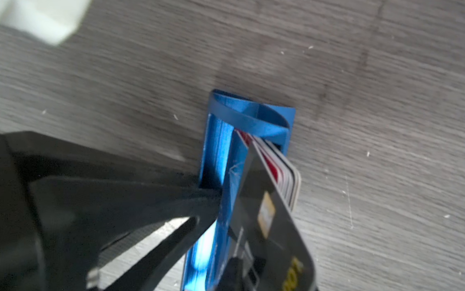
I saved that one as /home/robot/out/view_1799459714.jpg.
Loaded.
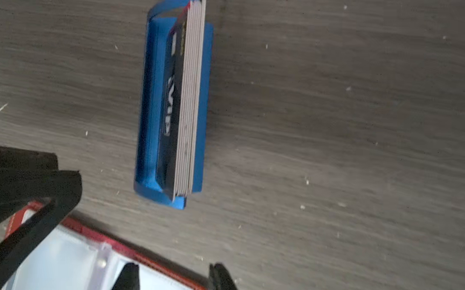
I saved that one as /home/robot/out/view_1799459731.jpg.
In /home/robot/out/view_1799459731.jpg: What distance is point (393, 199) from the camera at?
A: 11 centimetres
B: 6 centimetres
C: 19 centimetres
C

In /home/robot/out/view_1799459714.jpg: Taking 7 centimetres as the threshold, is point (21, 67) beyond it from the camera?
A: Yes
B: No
A

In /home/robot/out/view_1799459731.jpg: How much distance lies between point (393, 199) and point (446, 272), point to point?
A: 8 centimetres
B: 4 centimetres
B

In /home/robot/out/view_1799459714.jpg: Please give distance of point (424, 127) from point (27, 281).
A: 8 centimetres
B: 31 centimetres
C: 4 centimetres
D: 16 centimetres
D

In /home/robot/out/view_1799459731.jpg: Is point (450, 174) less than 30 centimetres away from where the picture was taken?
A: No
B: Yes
B

